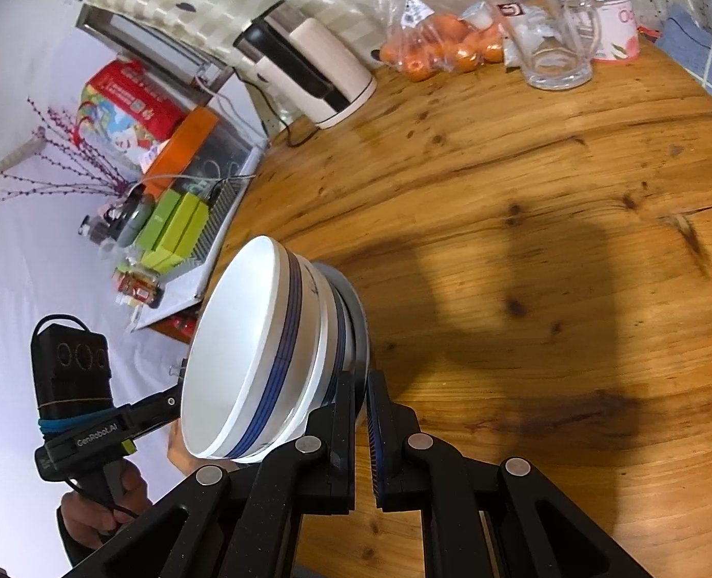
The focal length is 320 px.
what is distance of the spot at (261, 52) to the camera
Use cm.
The spot at (261, 52) is at a depth of 33.3 centimetres.

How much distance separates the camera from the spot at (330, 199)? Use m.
In this image, the depth of the spot at (330, 199) is roughly 0.383 metres.

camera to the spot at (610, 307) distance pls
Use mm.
From the viewpoint of this photo, the spot at (610, 307) is 138 millimetres away.

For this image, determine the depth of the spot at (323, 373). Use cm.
The spot at (323, 373) is at a depth of 11.5 centimetres.

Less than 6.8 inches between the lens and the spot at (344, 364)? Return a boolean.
true

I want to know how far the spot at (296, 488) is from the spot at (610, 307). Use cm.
The estimated distance from the spot at (610, 307) to the spot at (296, 488) is 18.2 centimetres.

